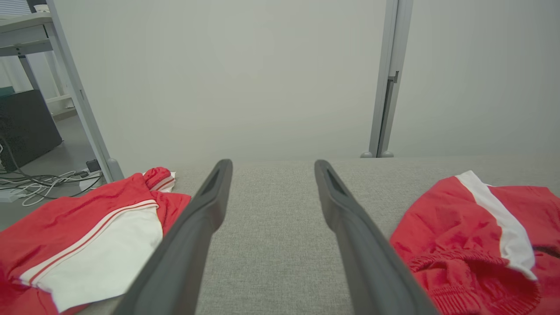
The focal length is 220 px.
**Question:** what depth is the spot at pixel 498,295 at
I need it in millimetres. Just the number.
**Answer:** 161

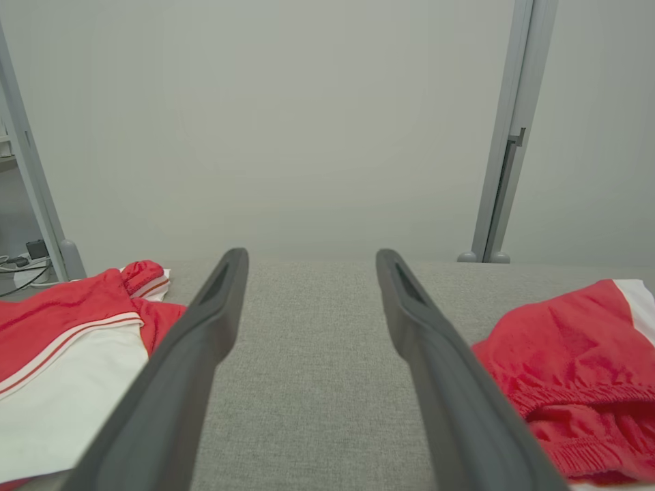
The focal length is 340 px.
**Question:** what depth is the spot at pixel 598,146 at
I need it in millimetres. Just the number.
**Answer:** 618

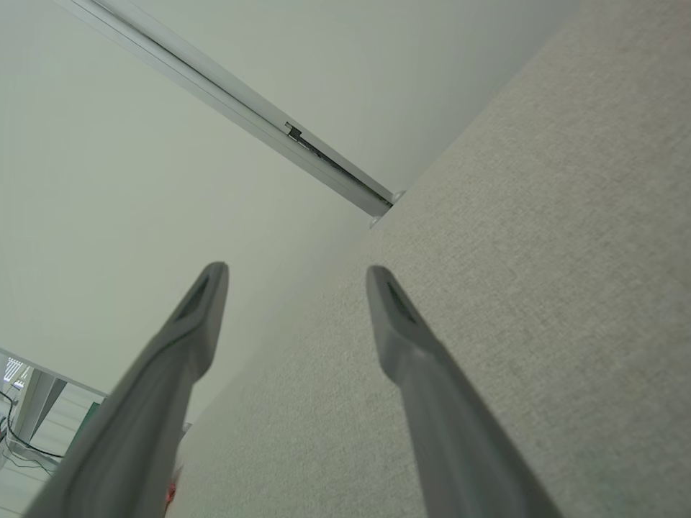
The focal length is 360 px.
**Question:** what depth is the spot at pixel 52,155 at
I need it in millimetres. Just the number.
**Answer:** 625

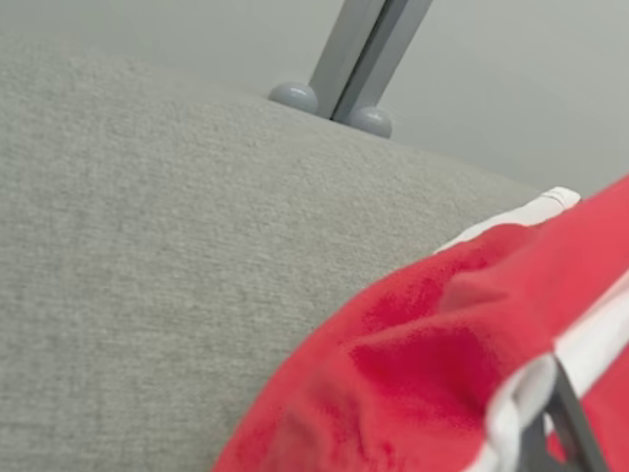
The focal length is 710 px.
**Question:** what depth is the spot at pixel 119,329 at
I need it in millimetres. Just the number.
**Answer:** 181

